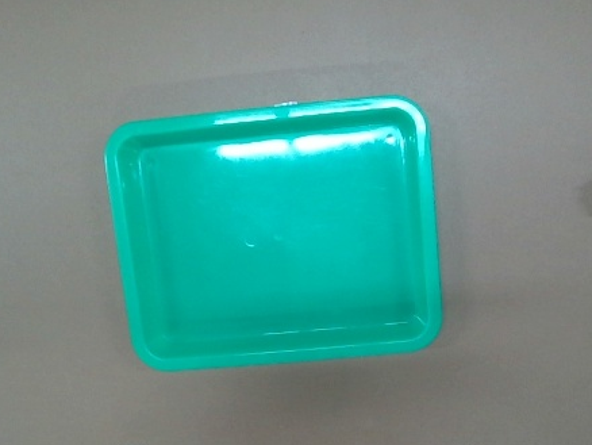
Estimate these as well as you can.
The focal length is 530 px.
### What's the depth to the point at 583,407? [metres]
About 0.548 m.

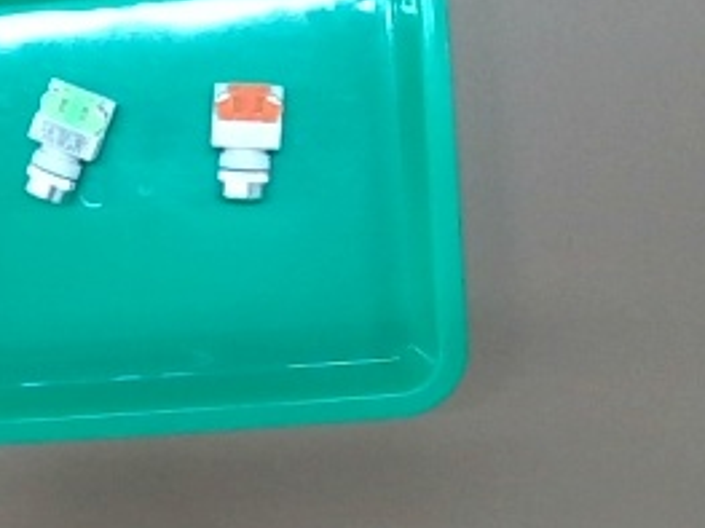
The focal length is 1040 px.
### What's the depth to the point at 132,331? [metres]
About 0.579 m.

